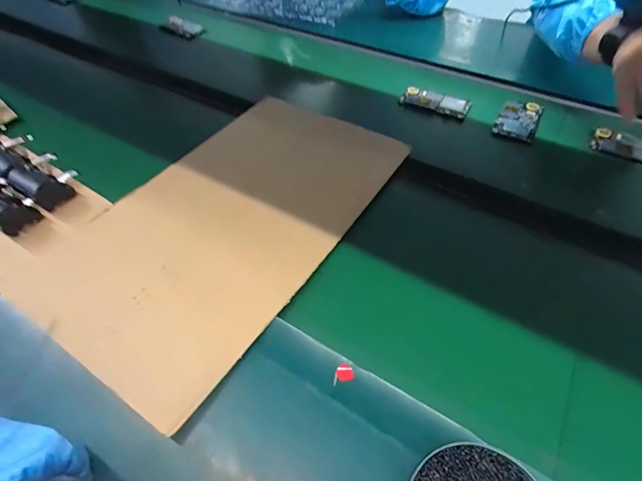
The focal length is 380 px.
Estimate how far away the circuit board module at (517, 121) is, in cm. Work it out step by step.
Edges: (528, 101), (514, 140)
True size ≈ 7.1 cm
Size in the image = sqrt((528 - 514)^2 + (140 - 101)^2) = 41 px
Depth = focal length * true size / size in the image = 380 * 7.1 / 41 = 65.8 cm
